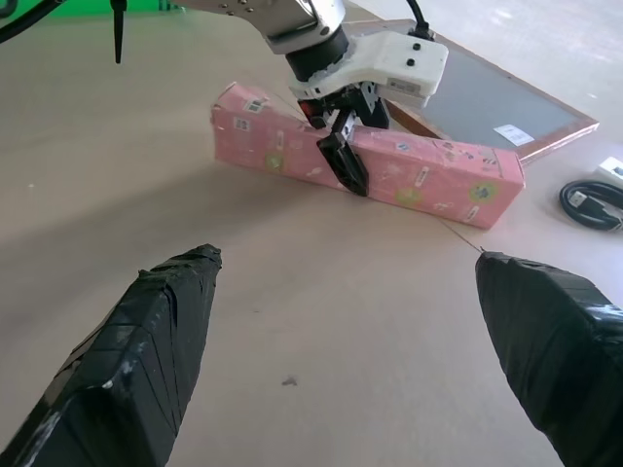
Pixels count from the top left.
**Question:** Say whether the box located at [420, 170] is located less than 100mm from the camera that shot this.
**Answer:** No

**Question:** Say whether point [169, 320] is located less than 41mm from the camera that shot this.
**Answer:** No

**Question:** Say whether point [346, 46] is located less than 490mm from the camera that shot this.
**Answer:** Yes

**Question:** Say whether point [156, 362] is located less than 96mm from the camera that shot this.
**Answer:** Yes

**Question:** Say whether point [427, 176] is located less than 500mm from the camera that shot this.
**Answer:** Yes

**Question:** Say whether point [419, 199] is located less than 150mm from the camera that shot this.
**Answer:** No

